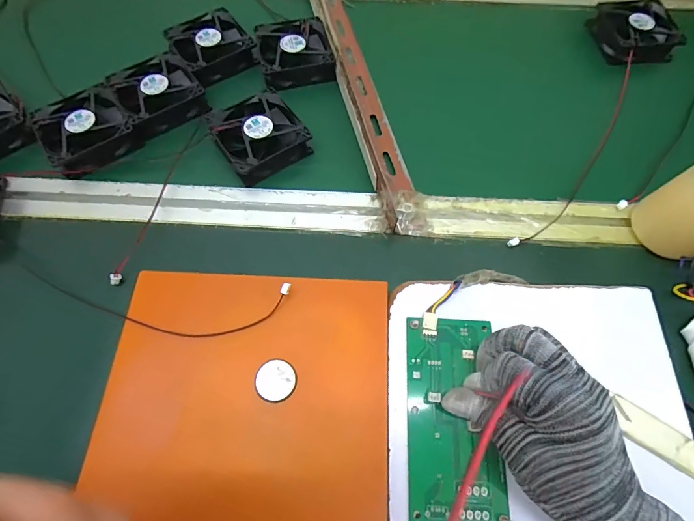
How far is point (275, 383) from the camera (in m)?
0.266
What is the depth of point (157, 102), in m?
0.387
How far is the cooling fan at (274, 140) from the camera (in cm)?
37.7
